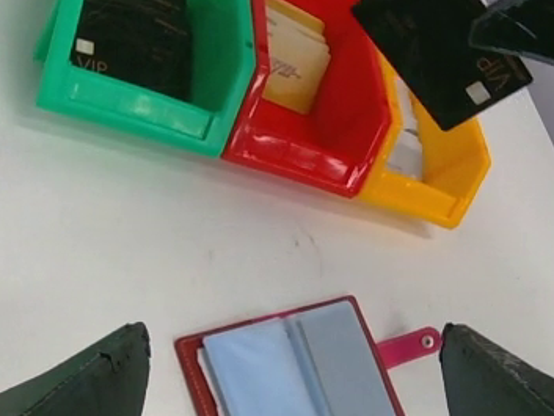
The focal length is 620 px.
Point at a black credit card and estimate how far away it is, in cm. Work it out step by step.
Position in the image: (441, 11)
Endpoints: (395, 70), (483, 10)
Span in the image = √((483 - 395)² + (70 - 10)²) = 107 px
Real span ≈ 5.0 cm
Distance = focal length · real span / span in the image = 620 · 5.0 / 107 = 29.0 cm
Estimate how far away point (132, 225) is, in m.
0.386
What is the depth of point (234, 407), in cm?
37.2
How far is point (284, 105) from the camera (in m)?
0.516
